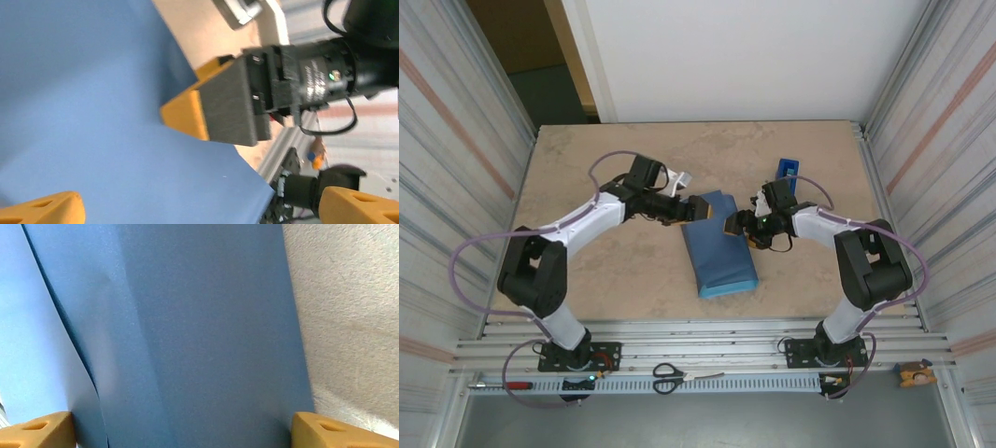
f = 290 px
> Give the straight-line distance between the paper at (191, 293) and the tool tip.
45 mm.
